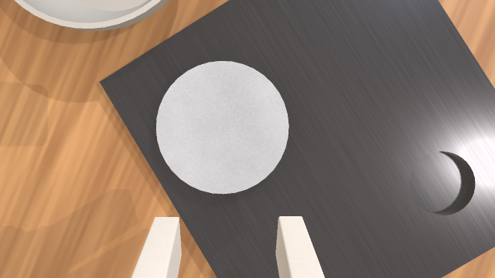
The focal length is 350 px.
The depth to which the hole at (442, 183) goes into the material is 0.5 cm.
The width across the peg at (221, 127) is 5.4 cm.
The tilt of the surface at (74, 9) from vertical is 41 degrees.
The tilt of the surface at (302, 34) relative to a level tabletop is 0 degrees.
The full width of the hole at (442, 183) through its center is 2.7 cm.
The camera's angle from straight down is 3 degrees.
